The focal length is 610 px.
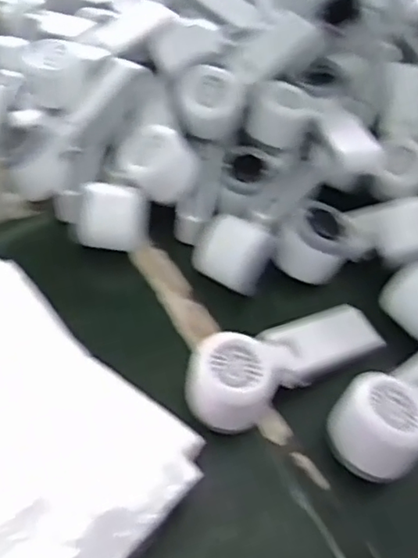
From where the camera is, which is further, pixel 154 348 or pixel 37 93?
pixel 37 93

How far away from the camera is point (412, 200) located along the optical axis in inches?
22.10

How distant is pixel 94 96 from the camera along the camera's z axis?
581 mm

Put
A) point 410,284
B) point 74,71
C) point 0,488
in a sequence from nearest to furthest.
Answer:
1. point 0,488
2. point 410,284
3. point 74,71

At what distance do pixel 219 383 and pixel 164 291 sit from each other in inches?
4.90

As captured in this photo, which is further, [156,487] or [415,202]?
[415,202]

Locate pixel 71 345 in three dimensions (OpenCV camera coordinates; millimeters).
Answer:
(-103, 48, 468)

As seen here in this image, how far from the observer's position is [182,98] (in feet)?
1.853

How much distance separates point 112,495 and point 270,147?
1.175 ft

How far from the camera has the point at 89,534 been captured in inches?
15.78

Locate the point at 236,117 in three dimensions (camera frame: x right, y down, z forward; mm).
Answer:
(27, -159, 591)

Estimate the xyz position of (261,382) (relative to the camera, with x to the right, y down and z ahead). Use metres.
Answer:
(0.038, 0.073, 0.457)

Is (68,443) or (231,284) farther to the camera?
(231,284)

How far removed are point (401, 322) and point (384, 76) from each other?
0.930 ft

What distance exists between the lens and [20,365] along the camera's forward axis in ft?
1.463

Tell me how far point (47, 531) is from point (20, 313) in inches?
5.82

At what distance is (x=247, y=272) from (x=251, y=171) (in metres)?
0.113

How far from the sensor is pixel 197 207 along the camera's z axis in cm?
58.1

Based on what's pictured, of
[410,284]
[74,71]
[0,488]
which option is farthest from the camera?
[74,71]

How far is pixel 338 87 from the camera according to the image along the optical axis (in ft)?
2.097

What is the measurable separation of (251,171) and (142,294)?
0.159 meters

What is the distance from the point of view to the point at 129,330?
53.5 cm

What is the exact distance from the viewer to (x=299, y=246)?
542 millimetres
